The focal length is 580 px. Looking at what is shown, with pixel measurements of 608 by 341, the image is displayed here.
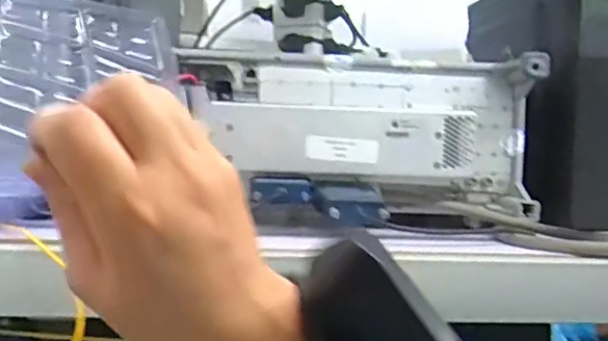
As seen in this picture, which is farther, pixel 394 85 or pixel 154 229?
pixel 394 85

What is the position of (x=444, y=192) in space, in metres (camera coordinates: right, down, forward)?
(0.163, 0.026, 0.673)

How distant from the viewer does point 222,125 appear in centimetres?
59.7

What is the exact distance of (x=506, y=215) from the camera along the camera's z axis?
636 millimetres

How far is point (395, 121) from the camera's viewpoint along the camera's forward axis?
609mm

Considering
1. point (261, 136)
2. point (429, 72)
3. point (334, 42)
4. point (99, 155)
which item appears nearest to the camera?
point (99, 155)

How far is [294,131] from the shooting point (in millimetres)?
593

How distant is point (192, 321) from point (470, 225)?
545 mm

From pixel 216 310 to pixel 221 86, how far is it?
1.394 ft

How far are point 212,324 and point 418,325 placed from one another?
0.075 meters

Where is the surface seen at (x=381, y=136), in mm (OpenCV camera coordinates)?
(81, -35, 606)

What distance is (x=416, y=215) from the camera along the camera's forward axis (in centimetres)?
67.2

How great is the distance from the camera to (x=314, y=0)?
33.57 inches

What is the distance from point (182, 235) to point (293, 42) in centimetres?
70.6

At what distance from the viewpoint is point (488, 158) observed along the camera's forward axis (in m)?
0.671

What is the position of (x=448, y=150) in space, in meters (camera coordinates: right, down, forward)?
(0.152, -0.021, 0.610)

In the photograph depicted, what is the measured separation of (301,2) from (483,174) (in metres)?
0.379

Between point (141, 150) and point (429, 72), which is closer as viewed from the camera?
point (141, 150)

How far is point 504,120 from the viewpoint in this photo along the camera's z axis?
26.16 inches

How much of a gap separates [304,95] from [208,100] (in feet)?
0.378

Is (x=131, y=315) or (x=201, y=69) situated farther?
(x=201, y=69)

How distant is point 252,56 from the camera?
2.118 ft

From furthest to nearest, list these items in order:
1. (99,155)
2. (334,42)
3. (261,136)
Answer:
1. (334,42)
2. (261,136)
3. (99,155)
